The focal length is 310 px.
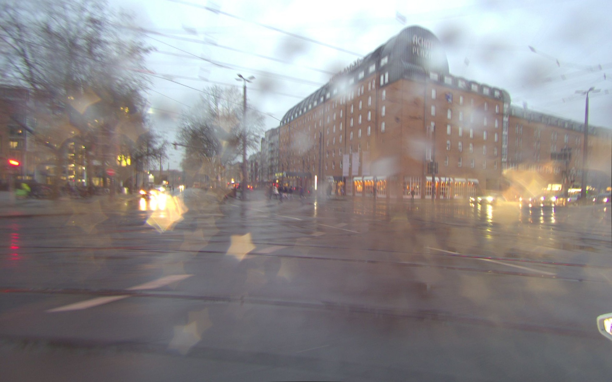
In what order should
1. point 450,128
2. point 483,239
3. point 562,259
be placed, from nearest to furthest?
point 562,259 < point 483,239 < point 450,128

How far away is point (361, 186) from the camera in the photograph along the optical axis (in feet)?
204

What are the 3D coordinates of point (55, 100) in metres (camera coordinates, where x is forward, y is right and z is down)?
(27.60, -22.22, -7.82)

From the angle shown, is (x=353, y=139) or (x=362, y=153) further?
(x=353, y=139)

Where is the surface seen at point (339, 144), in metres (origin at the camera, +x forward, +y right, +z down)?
(71.28, 7.04, -10.71)

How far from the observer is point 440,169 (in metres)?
57.0

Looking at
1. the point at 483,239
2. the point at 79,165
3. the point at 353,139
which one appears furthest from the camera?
the point at 353,139

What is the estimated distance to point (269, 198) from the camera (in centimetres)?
3842

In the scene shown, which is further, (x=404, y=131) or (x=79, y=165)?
(x=404, y=131)

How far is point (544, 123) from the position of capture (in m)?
74.7

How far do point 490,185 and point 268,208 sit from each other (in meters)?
54.8

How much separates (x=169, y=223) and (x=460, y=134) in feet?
194

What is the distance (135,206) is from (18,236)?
78.0ft

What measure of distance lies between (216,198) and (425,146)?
3621cm

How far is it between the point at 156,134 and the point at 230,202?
53.6 meters

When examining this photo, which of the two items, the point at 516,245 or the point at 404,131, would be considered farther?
the point at 404,131

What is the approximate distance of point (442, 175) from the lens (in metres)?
57.2

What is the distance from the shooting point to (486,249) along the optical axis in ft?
26.6

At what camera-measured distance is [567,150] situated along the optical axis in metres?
38.2

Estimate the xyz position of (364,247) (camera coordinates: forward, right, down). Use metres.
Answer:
(8.42, 1.51, 1.39)

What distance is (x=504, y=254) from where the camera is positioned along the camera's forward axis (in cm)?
759

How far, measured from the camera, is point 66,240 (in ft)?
28.1

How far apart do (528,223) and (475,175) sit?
1120 inches
